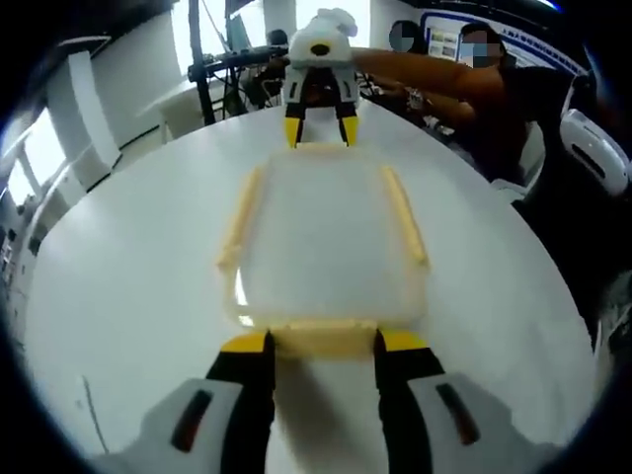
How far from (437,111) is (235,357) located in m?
0.928

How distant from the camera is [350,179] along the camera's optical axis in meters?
0.215

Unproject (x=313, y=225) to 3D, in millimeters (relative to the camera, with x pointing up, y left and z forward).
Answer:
(9, 6, 177)

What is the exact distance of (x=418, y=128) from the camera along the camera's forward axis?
319 mm

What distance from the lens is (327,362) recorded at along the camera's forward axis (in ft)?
0.364

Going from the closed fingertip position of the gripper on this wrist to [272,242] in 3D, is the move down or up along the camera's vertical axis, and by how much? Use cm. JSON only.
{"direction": "up", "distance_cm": 4.6}

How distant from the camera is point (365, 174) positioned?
0.725 feet

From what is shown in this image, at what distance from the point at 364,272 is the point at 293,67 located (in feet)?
0.887

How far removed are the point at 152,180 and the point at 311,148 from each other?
26.4 centimetres

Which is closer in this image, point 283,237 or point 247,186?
point 283,237

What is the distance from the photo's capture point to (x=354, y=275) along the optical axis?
14.8 centimetres

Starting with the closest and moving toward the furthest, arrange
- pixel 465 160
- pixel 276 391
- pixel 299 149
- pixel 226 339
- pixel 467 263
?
pixel 276 391
pixel 226 339
pixel 467 263
pixel 299 149
pixel 465 160

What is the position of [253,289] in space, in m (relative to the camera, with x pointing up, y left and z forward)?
(-0.039, 0.049, 0.143)

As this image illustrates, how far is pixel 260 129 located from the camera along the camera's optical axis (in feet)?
1.019

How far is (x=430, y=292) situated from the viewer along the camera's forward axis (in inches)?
5.38

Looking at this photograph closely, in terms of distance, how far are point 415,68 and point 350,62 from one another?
0.501 ft

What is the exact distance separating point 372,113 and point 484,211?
288 mm

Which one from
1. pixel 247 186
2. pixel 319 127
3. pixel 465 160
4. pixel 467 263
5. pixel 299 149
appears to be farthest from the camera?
pixel 465 160

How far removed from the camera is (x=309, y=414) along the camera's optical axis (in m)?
0.091

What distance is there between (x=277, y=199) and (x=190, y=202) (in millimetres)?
109

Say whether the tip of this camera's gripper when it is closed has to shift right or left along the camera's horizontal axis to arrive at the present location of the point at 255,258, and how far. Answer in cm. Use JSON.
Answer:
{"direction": "left", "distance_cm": 4.9}

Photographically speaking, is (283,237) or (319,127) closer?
(283,237)

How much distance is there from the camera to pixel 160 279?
5.73 inches

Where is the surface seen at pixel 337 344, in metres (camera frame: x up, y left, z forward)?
(-0.063, -0.010, 0.111)

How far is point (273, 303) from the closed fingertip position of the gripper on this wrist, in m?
0.033

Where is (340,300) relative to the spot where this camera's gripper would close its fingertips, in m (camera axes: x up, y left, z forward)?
(0.007, -0.016, 0.013)

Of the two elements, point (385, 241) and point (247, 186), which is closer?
point (385, 241)
